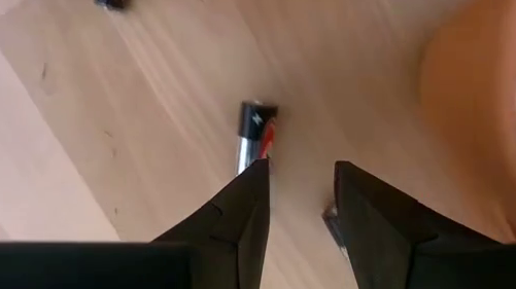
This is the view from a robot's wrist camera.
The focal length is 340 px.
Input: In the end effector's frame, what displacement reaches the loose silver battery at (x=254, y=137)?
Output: left: 1.9 cm, up: 0.5 cm and forward: 1.8 cm
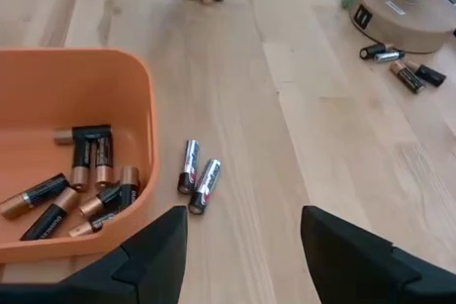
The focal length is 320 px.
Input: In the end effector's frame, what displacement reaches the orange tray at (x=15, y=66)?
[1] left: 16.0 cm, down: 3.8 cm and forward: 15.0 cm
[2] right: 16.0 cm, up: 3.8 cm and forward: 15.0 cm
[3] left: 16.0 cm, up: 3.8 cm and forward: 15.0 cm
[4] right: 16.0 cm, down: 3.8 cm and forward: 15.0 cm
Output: [3] left: 16.0 cm, up: 3.8 cm and forward: 15.0 cm
